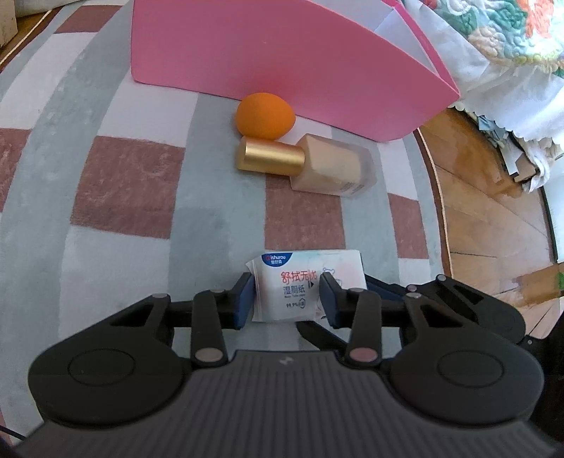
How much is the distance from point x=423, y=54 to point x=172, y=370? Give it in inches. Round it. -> 13 inches.
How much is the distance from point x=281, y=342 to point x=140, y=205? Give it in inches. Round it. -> 5 inches.
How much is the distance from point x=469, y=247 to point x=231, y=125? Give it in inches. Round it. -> 14 inches.
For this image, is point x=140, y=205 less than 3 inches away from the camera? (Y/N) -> N.
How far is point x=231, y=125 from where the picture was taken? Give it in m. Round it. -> 0.20 metres.
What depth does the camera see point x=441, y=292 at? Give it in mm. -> 163 millimetres.
